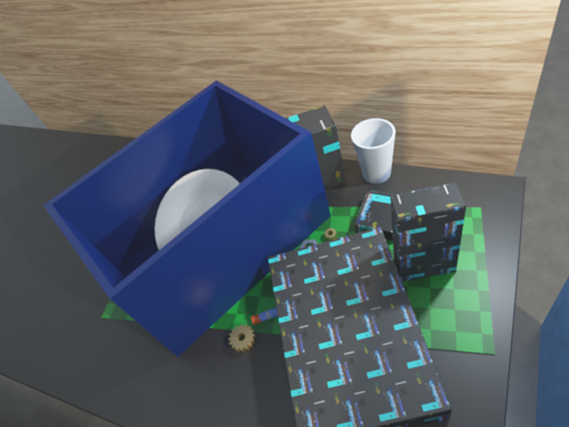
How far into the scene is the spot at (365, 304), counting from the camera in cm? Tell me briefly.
Its depth is about 67.3 cm.
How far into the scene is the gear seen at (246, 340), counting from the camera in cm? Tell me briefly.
Its depth is about 72.7 cm.
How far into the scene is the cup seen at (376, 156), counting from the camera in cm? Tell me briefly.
Its depth is about 81.3 cm.
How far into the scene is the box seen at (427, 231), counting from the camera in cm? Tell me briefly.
Its depth is about 63.2 cm.
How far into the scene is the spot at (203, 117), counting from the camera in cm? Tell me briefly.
Its depth is about 84.7 cm.
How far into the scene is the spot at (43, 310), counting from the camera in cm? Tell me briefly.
Its depth is about 87.9 cm.
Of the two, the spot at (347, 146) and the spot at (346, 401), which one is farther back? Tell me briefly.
The more distant is the spot at (347, 146).
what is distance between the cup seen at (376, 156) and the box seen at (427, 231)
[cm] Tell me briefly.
Approximately 22.5 cm.
